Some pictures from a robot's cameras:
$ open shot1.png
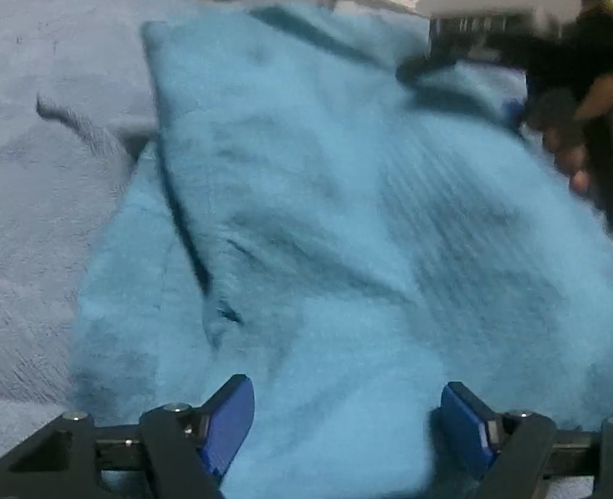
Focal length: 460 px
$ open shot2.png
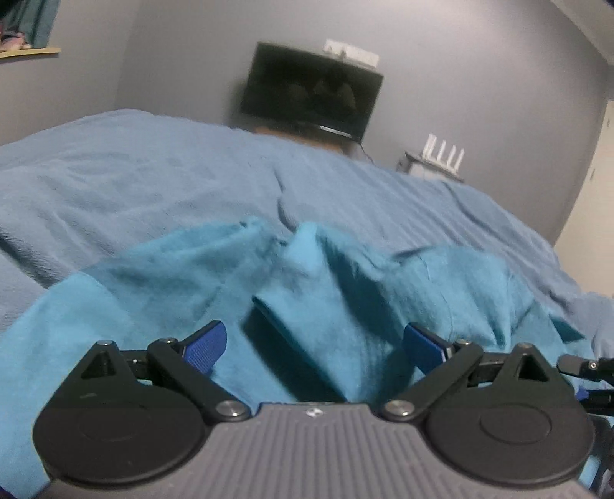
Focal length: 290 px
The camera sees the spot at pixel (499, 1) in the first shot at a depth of 1806 millimetres.
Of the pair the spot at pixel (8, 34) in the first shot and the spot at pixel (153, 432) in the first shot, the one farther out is the spot at pixel (8, 34) in the first shot.
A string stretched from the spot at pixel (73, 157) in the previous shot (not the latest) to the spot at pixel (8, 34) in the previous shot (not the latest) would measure 452 millimetres.
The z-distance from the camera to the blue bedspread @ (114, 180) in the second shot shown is 405 millimetres.
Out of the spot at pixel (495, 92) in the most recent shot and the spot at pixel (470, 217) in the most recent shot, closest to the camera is the spot at pixel (470, 217) in the most recent shot.
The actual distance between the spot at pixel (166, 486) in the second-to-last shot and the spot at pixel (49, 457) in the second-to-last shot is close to 32 millimetres.
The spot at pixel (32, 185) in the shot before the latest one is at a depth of 309 millimetres.
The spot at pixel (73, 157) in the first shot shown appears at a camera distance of 345 millimetres.
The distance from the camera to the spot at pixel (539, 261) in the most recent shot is 615 millimetres.
